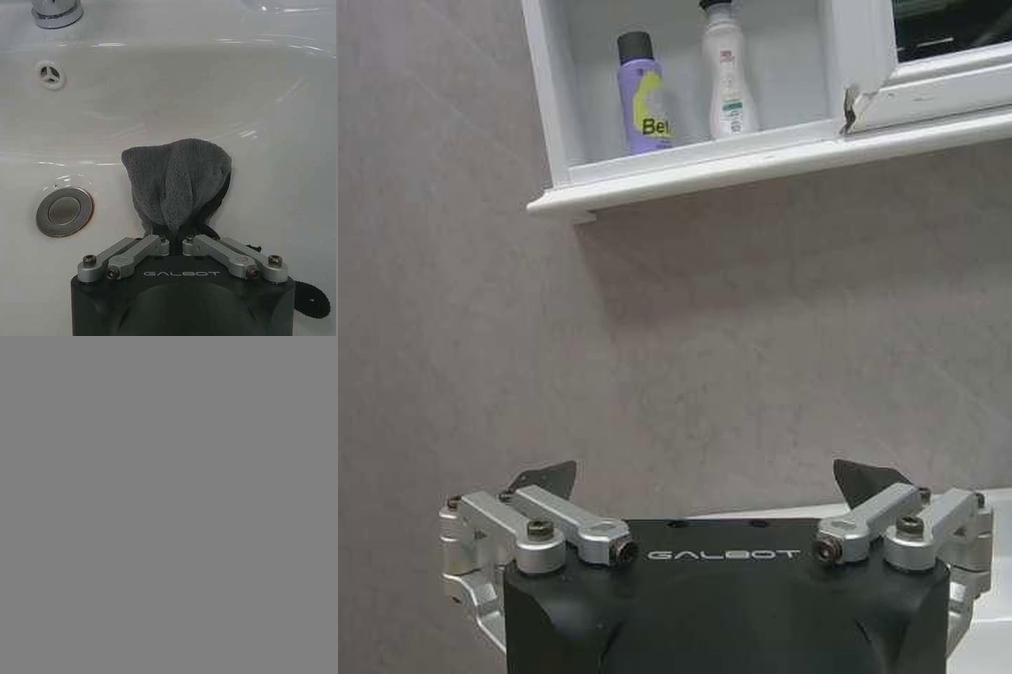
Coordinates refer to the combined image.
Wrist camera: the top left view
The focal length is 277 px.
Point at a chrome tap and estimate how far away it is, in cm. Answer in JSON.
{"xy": [55, 8], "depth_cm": 26.0}
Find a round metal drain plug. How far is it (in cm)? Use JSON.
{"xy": [64, 211], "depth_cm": 28.6}
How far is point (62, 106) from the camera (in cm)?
28.1
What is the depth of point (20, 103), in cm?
28.3
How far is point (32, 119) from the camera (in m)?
0.292
